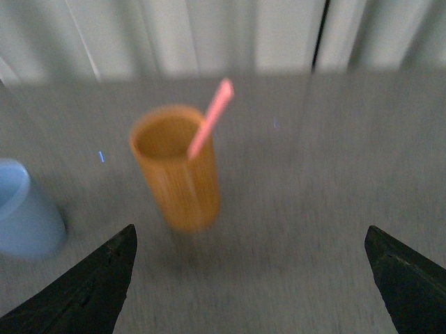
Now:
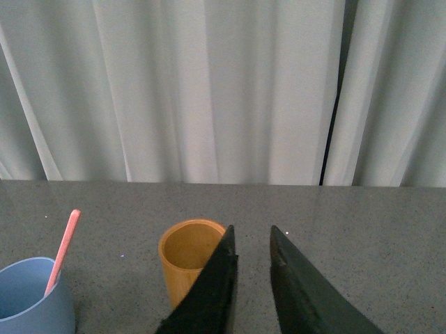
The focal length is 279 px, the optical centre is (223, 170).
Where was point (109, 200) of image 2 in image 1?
[79, 101]
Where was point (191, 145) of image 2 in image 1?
[163, 28]
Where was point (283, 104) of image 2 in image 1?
out of view
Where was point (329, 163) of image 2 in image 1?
[323, 42]
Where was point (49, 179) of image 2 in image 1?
[4, 81]
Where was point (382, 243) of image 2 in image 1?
[374, 126]
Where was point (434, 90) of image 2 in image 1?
out of view
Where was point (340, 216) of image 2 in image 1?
[332, 101]
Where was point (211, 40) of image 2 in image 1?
out of view
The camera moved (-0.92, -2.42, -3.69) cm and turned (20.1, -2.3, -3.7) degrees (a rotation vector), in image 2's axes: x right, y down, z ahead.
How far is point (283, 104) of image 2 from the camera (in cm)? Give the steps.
Match in image 1: out of view, so can't triangulate
Estimated depth ≈ 55.5 cm
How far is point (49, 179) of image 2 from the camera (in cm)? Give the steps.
Match in image 1: (4, 81)
Lens distortion: small
With the camera's turn undone = (4, 81) rotated by (-20.1, 2.3, 3.7) degrees = (35, 170)
Disparity in x = 35 − 49 = -14 px
Pixels from centre = 35 − 223 = -188 px
Depth = (focal length × move right − pixels from centre × move ahead) ÷ disparity = (279 × (-0.92) − (-188) × (-3.69)) ÷ (-14) = (-256.68 − 693.72) ÷ (-14) = -950.4 ÷ (-14) = 67.9 cm
